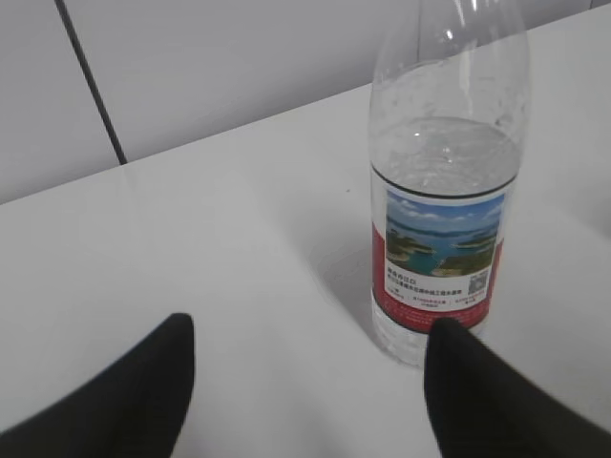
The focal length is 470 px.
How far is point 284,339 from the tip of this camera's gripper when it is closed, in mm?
168

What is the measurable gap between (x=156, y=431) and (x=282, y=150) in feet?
1.24

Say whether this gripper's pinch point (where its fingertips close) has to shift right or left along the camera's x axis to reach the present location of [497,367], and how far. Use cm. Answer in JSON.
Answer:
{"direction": "right", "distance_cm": 3.5}

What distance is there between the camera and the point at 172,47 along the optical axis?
448mm

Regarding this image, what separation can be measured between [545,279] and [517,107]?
0.732ft

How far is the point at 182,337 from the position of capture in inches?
4.51

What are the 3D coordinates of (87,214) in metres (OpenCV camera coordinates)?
(-0.190, 0.001, 0.411)

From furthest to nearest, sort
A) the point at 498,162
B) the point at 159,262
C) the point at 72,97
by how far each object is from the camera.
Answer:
1. the point at 72,97
2. the point at 159,262
3. the point at 498,162

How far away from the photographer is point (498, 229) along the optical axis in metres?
0.20

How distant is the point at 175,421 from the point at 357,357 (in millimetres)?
167

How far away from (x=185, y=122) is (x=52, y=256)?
19.3 cm

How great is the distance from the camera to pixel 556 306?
0.28 meters

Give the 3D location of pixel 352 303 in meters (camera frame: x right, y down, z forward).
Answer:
(0.030, 0.057, 0.297)

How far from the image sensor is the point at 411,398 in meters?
0.24

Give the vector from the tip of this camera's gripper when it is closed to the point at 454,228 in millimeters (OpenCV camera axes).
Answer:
(59, -25, 72)

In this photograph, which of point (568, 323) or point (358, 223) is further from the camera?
point (358, 223)

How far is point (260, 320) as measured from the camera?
0.969ft

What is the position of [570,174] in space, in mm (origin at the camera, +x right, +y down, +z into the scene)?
(210, -31, 375)

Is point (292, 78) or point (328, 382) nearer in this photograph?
point (328, 382)

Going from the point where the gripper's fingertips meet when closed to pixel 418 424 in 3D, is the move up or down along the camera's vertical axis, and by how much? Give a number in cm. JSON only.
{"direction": "down", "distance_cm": 7.2}

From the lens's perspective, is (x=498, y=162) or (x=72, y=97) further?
(x=72, y=97)

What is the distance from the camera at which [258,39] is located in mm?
485

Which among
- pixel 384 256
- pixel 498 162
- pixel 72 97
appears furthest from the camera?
pixel 72 97

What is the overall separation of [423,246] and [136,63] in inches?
13.85

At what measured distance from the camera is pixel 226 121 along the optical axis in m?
0.52

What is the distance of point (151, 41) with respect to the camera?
1.431 ft

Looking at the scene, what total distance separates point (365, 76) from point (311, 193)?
24.3 centimetres
